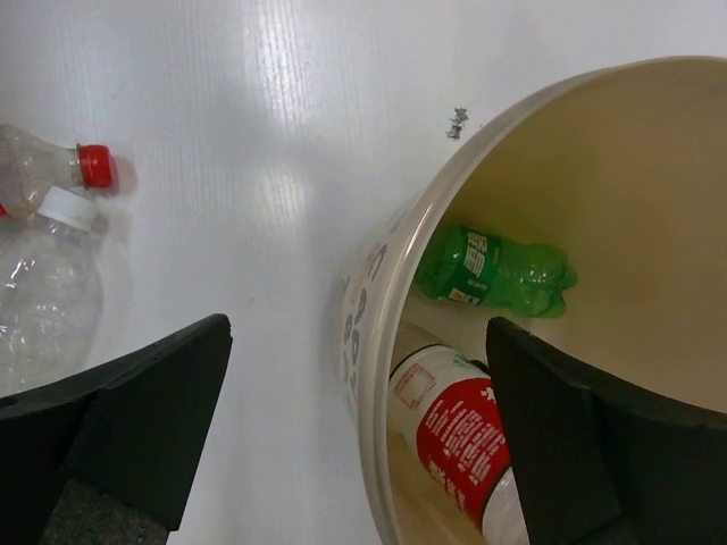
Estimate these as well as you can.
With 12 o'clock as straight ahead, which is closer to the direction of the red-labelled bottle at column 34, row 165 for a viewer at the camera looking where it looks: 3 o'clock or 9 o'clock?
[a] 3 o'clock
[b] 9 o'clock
[b]
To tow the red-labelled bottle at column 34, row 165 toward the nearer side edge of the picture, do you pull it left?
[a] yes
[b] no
[a]
